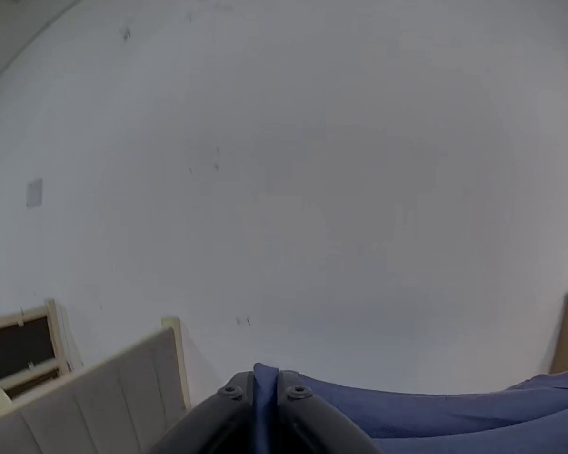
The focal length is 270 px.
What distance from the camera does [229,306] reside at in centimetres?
90.8

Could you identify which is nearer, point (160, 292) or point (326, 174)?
point (326, 174)

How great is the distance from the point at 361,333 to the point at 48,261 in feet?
5.198

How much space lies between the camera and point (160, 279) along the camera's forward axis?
970mm

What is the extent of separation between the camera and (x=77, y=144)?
3.558ft

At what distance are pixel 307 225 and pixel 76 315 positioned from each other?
1.247 m

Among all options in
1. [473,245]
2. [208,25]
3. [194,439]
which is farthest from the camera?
[208,25]

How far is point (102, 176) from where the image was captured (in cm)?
104.6

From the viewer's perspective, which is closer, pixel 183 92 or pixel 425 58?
pixel 425 58

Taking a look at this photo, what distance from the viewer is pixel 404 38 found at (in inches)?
30.32

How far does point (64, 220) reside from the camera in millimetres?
1085

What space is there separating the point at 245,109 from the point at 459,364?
1169mm

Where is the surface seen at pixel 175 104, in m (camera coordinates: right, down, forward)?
(-0.424, -0.505, 0.972)

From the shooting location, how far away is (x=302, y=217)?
0.860 metres

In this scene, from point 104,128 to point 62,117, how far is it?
435 mm

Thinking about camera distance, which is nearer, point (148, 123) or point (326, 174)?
point (326, 174)

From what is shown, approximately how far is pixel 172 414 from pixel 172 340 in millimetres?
292

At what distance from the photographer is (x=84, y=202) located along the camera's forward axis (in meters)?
1.065

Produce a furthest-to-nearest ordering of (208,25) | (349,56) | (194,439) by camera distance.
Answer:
1. (208,25)
2. (349,56)
3. (194,439)

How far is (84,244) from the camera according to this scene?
1061mm

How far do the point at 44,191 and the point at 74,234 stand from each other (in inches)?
15.60

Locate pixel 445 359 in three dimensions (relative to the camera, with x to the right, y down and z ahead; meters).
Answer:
(0.568, 0.435, 0.748)

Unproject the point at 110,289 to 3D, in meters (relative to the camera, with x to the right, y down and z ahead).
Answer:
(-0.781, 0.265, 1.029)
